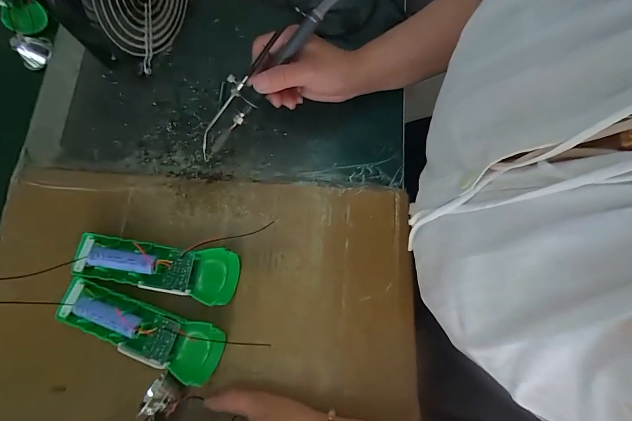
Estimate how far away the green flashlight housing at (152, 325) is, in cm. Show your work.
Edges: (67, 289), (218, 364)
Actual span ≈ 15.3 cm
Span in pixels = sqrt((218 - 67)^2 + (364 - 289)^2) = 169 px
Focal length ≈ 340 px
Depth = focal length * actual span / span in pixels = 340 * 15.3 / 169 = 30.8 cm
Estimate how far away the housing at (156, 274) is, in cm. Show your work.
Edges: (72, 262), (239, 280)
Actual span ≈ 15.9 cm
Span in pixels = sqrt((239 - 72)^2 + (280 - 262)^2) = 168 px
Depth = focal length * actual span / span in pixels = 340 * 15.9 / 168 = 32.2 cm
